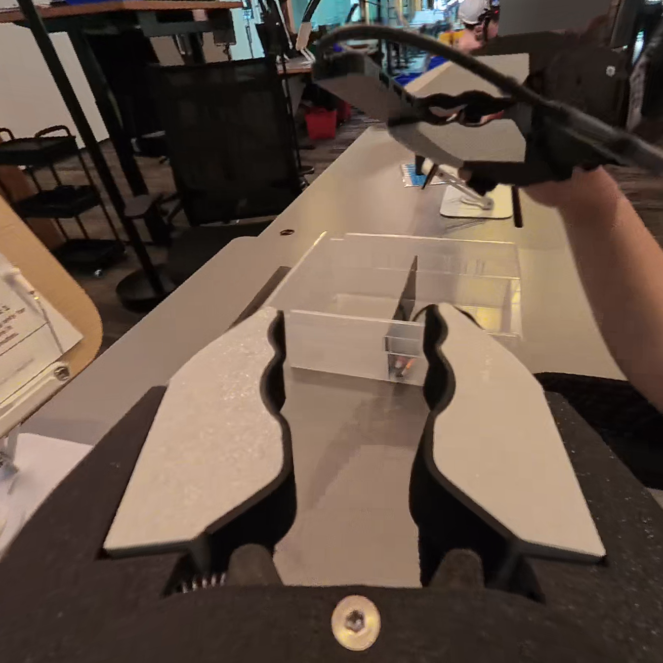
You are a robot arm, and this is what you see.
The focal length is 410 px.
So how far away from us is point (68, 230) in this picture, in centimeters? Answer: approx. 309.4 centimeters
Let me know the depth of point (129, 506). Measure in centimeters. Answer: approx. 6.9 centimeters
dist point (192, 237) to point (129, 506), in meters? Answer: approx. 1.646 meters
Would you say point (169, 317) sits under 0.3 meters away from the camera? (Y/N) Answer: N
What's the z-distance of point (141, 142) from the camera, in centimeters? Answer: approx. 273.2 centimeters
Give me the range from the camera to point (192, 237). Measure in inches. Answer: approx. 62.7 inches
